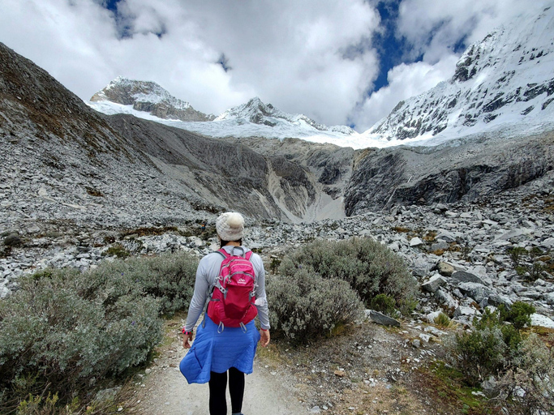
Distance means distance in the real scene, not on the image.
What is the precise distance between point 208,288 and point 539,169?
4640 centimetres

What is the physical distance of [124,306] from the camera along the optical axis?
384 cm

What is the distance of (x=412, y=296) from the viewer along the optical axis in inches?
243

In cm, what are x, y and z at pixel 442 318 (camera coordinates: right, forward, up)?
(341, 543, -228)

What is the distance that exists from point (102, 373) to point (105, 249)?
8726mm

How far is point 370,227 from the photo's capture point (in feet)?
61.0

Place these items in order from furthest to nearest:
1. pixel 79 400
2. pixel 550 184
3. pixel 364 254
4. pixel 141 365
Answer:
pixel 550 184, pixel 364 254, pixel 141 365, pixel 79 400

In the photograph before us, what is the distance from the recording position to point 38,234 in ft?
37.4

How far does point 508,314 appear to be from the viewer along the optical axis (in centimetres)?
482

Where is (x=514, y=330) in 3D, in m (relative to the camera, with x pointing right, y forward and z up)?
(3.11, 3.45, -1.61)

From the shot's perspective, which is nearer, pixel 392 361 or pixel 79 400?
pixel 79 400

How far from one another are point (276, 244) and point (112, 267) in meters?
9.47

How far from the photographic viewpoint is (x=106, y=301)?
15.0 ft

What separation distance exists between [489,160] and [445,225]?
3245 centimetres

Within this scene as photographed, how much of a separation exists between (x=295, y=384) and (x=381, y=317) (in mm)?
2370

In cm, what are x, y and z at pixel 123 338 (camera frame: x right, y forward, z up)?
(-190, 330, -163)

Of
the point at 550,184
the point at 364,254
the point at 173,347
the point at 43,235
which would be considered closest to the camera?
the point at 173,347

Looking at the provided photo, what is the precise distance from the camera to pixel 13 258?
27.5 feet

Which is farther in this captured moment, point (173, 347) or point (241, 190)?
point (241, 190)

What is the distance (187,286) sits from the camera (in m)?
6.04

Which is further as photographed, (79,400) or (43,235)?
(43,235)

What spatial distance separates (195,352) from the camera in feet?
8.26

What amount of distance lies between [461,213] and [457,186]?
2694cm
